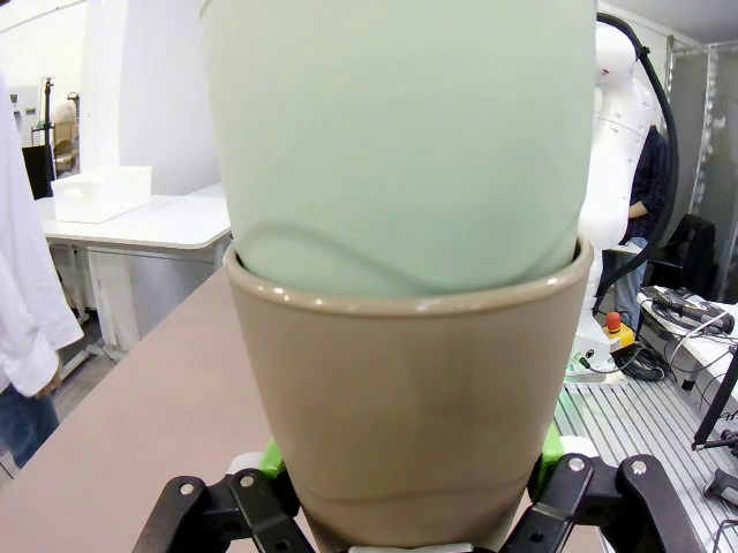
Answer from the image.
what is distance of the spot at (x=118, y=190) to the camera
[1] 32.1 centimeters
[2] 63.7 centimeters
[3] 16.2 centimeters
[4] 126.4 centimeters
4
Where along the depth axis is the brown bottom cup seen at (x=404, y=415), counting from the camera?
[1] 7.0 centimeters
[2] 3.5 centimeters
1
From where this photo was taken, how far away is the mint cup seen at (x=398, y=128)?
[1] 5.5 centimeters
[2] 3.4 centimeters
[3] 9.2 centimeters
1
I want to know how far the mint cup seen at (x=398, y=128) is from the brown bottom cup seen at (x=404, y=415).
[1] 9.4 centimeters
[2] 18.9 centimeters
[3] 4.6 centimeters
3
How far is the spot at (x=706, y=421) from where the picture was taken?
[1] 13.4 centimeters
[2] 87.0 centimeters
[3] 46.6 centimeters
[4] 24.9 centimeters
3
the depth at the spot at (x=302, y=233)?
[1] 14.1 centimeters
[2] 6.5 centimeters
2
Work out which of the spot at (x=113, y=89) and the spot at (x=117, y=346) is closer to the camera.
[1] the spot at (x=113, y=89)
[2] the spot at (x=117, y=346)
1
